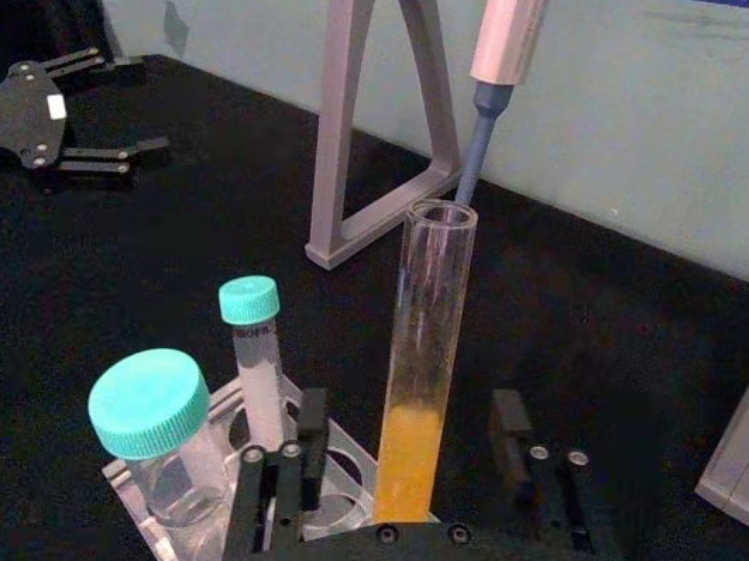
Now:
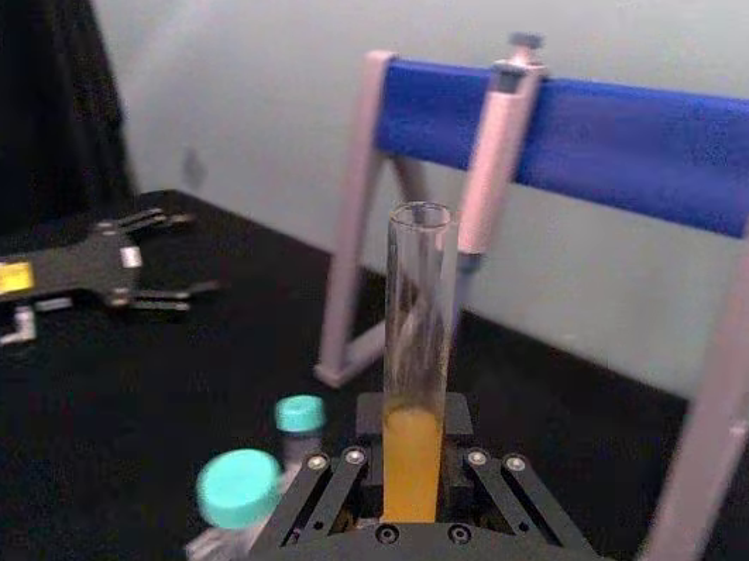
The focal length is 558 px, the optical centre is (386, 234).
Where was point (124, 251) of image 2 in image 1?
[48, 100]
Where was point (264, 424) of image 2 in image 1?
hidden
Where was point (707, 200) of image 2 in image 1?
out of view
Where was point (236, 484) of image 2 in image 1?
[137, 399]
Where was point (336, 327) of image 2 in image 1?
[327, 200]
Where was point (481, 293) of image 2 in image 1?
[506, 161]
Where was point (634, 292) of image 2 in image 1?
[703, 153]
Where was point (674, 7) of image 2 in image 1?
out of view
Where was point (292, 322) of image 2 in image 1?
[281, 195]
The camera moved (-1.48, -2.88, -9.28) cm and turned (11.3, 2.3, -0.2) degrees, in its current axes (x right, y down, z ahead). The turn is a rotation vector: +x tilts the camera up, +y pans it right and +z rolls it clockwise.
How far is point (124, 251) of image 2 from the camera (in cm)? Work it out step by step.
Same point in image 1: (48, 100)
Lens distortion: small
Without the rotation = (48, 100) rotated by (-11.3, -2.3, 0.2) degrees = (27, 209)
Parallax in x = 27 - 124 = -97 px
Pixels from centre = 27 - 386 = -359 px
Depth = (focal length * move right - pixels from centre * move ahead) / parallax = (558 * (-1.48) - (-359) * (-9.28)) / (-97) = (-825.84 - 3331.52) / (-97) = -4157.36 / (-97) = 42.9 cm
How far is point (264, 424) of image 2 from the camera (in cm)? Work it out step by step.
Same point in image 1: hidden, so can't triangulate
Estimated depth: about 44.3 cm
